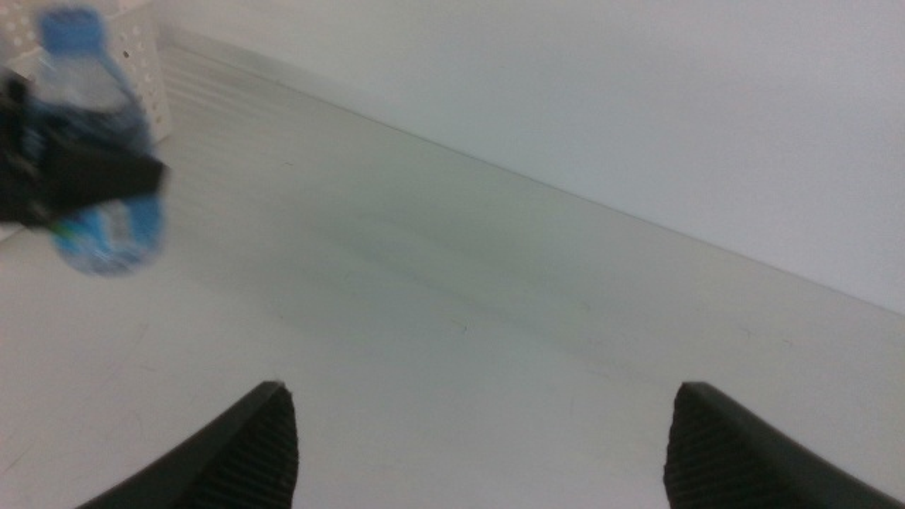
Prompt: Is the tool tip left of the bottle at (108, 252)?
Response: No.

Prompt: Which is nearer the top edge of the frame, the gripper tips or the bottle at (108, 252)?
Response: The bottle at (108, 252).

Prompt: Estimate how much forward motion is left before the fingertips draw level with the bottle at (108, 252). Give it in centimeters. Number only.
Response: 24.8

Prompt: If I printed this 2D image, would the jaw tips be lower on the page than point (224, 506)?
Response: No.

